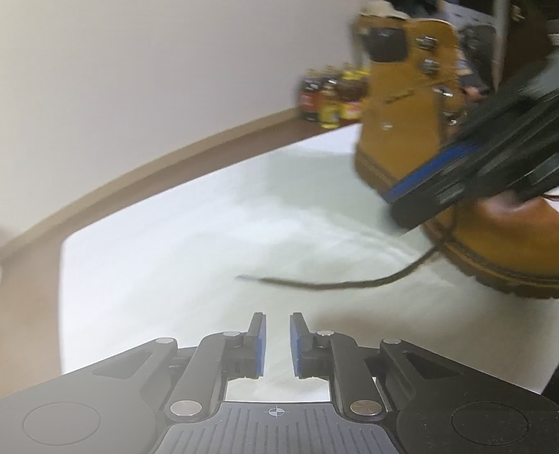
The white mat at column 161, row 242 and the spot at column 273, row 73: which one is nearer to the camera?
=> The white mat at column 161, row 242
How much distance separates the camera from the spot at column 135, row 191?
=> About 68 inches
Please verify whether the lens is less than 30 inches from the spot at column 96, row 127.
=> No
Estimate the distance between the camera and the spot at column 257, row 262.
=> About 11 inches
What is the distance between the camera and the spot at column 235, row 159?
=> About 72 inches
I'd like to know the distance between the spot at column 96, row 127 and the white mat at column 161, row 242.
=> About 64 inches
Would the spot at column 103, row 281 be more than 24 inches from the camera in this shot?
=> No
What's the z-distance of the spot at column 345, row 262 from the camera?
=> About 10 inches
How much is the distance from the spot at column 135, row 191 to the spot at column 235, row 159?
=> About 25 inches
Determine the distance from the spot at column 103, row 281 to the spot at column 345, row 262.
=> About 9 inches
